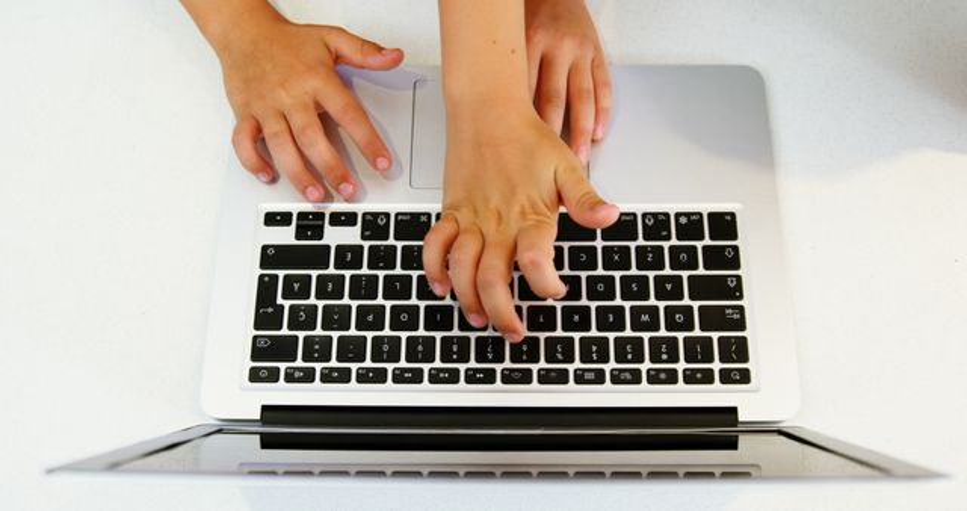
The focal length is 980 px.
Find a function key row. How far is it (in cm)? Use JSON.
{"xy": [506, 375], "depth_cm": 51.8}
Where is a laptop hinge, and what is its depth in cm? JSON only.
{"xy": [497, 414], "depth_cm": 51.4}
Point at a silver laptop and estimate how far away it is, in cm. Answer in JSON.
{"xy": [580, 357], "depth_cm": 51.9}
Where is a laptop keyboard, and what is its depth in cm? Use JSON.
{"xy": [570, 340], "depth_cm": 52.2}
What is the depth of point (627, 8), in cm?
60.1
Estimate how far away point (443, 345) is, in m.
0.523
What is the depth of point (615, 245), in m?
0.536
